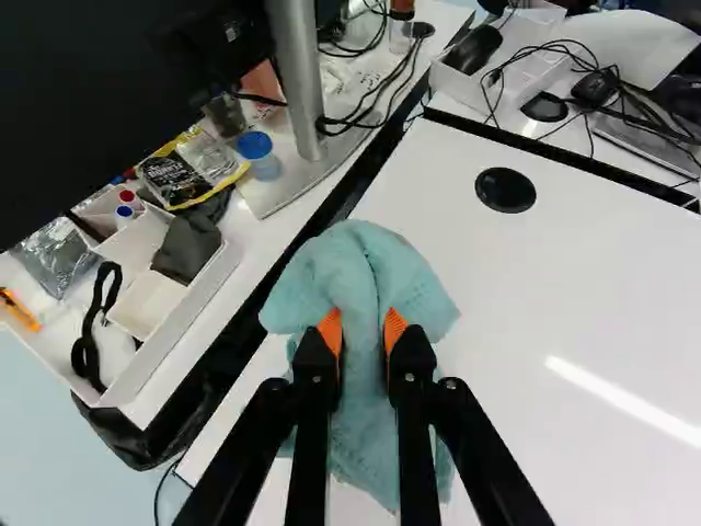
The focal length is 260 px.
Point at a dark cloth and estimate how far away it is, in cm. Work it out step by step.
Pixel: (188, 244)
Edge pixels: (173, 219), (220, 244)
Apparent size = √((220 - 173)² + (244 - 219)²) = 53 px
Physical size ≈ 6.7 cm
Distance from the camera = focal length · physical size / apparent size = 260 · 6.7 / 53 = 32.9 cm
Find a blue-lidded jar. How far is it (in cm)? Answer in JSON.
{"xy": [254, 151], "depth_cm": 42.4}
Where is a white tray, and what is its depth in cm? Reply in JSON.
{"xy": [149, 367], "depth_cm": 30.8}
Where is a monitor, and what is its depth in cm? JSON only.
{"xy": [89, 99], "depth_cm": 23.0}
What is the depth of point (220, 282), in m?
0.362
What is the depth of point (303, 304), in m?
0.143
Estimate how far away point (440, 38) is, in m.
0.630
